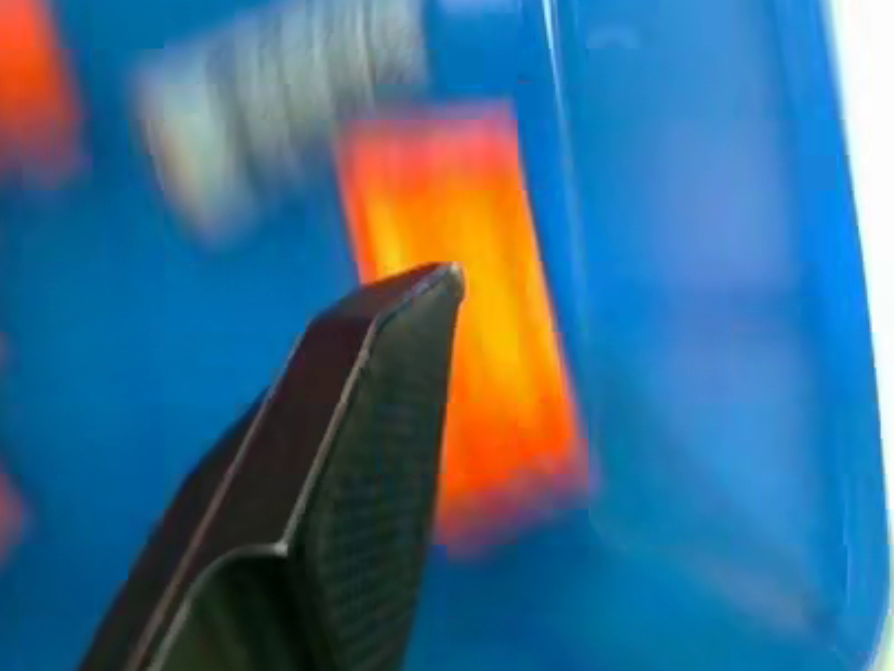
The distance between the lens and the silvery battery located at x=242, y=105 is 13.6cm.
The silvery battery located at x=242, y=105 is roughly 2.5cm across.
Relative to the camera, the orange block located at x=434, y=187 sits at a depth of 15.3cm.
